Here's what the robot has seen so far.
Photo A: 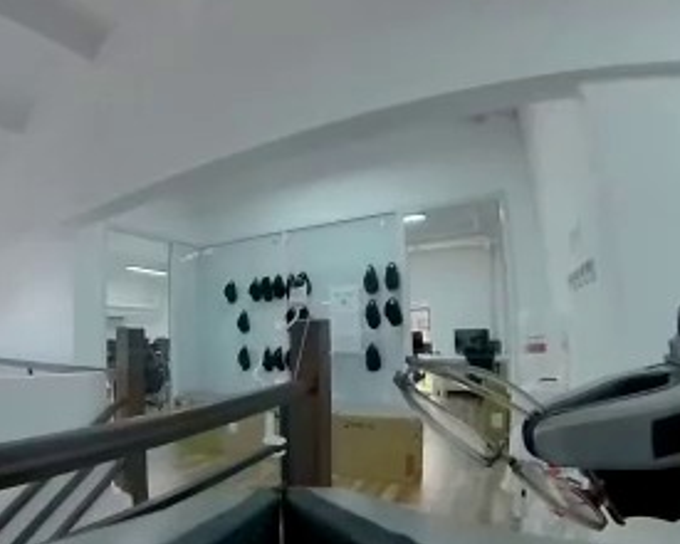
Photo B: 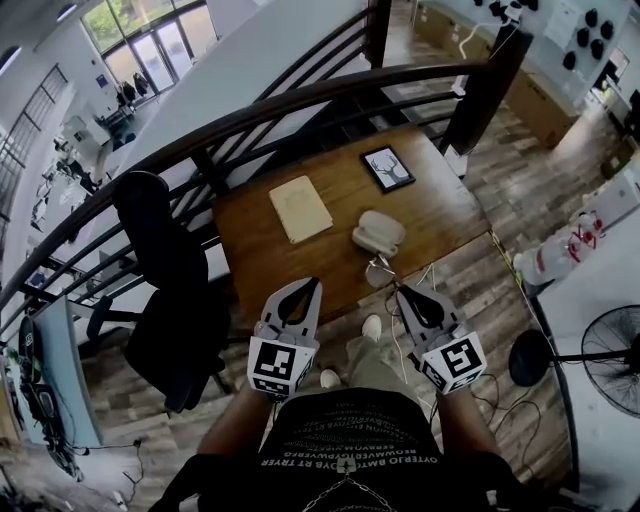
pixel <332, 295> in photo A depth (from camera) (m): 3.62
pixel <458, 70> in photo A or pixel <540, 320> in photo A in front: pixel <458, 70> in photo A
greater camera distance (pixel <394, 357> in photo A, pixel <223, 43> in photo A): pixel <394, 357> in photo A
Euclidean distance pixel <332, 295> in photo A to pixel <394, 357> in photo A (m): 0.83
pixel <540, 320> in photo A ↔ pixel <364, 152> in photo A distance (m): 2.30
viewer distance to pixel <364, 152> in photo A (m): 3.69
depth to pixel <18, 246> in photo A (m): 3.15
